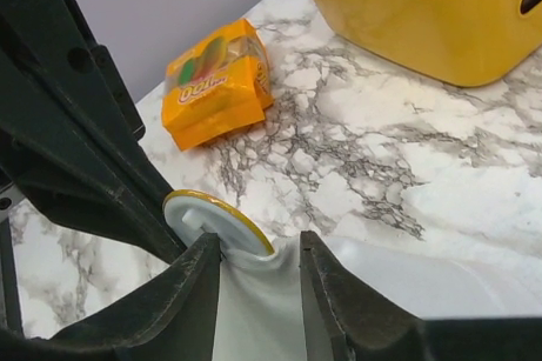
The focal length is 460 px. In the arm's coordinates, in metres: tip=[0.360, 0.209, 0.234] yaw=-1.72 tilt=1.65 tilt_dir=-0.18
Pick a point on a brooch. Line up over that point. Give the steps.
Brooch: at (214, 219)
Where the gripper would land: (259, 243)
Offset right in the image ≈ -0.011 m
Offset up in the image ≈ 0.005 m
Image right, in the arm's axes = (cos(yaw), sin(yaw)) = (cos(-1.72), sin(-1.72)) = (-0.149, -0.989)
Image up, in the arm's axes = (-sin(yaw), cos(yaw)) = (0.989, -0.149)
Move = offset right × image right + offset up × image up = -0.011 × (-0.149, -0.989) + 0.005 × (0.989, -0.149) = (0.007, 0.010) m
New position = tip + move = (0.360, 0.209) + (0.007, 0.010) = (0.367, 0.219) m
Distance to move = √(0.007² + 0.010²) = 0.012 m
Lined up already (within 0.02 m)? 0.012 < 0.02, so yes
